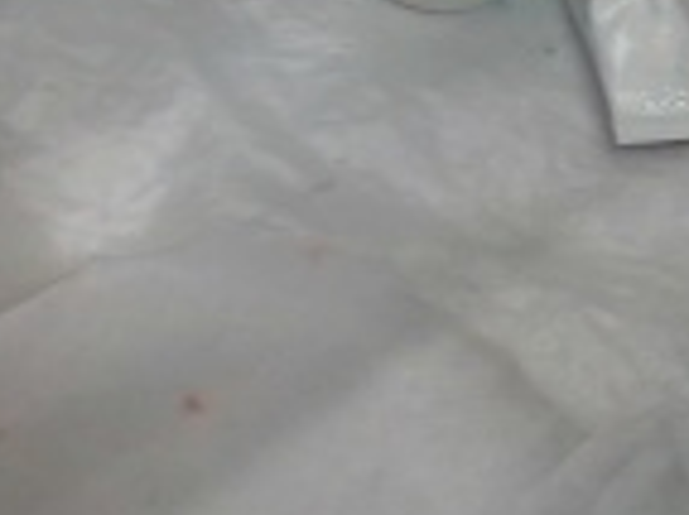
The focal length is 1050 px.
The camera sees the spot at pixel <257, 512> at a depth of 18.0 centimeters.
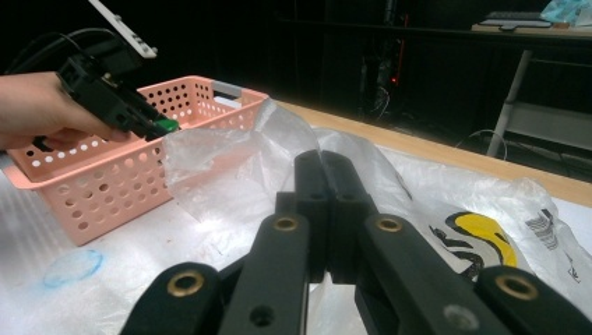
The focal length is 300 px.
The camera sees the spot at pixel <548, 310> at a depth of 5.1 centimeters.
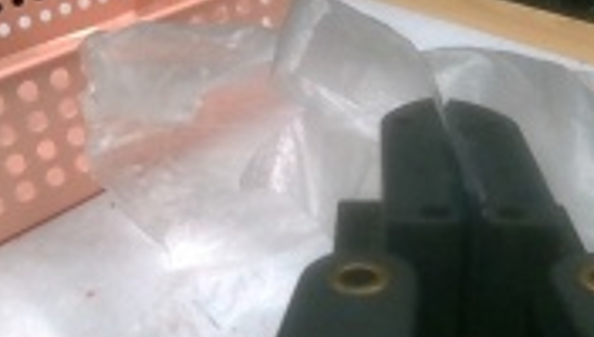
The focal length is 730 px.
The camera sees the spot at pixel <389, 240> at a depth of 8.0 centimeters.
